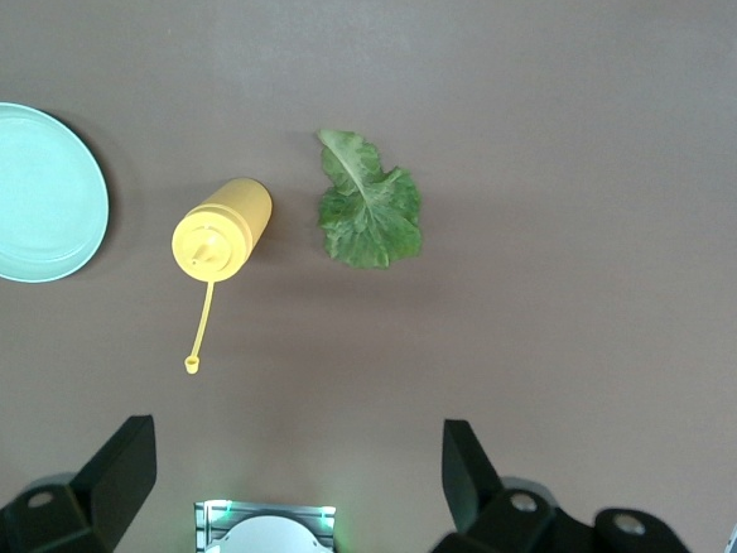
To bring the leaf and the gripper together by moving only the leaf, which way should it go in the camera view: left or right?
left
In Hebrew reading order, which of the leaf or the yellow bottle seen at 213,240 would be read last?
the yellow bottle
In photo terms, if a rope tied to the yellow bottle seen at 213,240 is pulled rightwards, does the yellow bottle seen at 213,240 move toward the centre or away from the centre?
toward the centre
